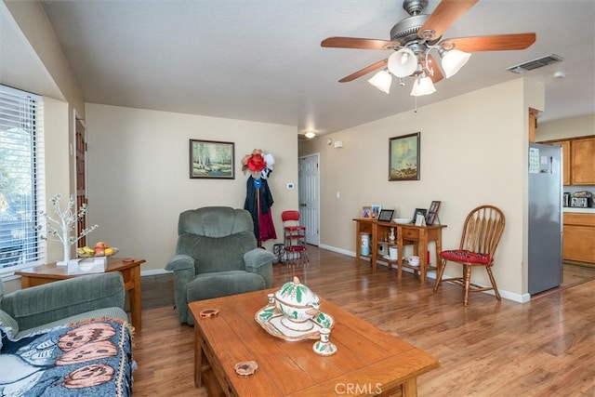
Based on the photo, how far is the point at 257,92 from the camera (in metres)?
3.42

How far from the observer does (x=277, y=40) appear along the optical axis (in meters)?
2.24

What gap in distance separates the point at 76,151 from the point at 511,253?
15.1 feet

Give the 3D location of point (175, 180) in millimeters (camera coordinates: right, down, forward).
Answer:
(-1760, -254, 4324)

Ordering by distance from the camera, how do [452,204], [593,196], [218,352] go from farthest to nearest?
[593,196] → [452,204] → [218,352]

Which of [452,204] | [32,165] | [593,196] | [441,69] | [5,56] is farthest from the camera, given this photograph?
[593,196]

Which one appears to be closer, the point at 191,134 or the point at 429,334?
the point at 429,334

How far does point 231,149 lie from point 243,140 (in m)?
0.24

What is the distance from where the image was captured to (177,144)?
433 centimetres

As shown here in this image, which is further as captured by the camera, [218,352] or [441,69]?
[441,69]

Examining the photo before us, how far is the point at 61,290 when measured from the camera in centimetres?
168

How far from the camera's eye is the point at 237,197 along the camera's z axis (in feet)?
15.6

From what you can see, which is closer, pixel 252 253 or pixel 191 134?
pixel 252 253

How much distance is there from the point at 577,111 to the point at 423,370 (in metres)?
5.18

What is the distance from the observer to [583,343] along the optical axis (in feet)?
7.32

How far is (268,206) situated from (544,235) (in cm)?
349

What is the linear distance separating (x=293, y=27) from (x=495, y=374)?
8.51 feet

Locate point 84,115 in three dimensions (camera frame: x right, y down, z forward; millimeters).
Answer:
(-2626, -1018, 3697)

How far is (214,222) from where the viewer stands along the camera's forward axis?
3055 millimetres

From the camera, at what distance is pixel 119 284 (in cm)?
186

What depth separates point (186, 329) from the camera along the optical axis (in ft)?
8.15

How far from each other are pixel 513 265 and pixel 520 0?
253 centimetres

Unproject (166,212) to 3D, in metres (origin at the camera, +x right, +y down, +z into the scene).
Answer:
(-1.86, 0.20, 4.28)
